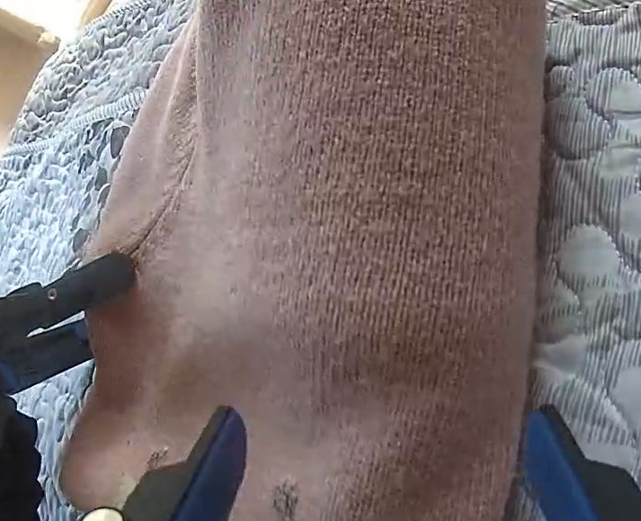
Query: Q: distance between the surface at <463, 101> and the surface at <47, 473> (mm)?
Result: 372
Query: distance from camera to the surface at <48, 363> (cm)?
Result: 28.3
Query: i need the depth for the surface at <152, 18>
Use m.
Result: 0.521
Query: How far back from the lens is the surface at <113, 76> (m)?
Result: 0.538
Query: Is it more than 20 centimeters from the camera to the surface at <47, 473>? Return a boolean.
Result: true
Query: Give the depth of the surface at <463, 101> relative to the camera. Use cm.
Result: 13.9
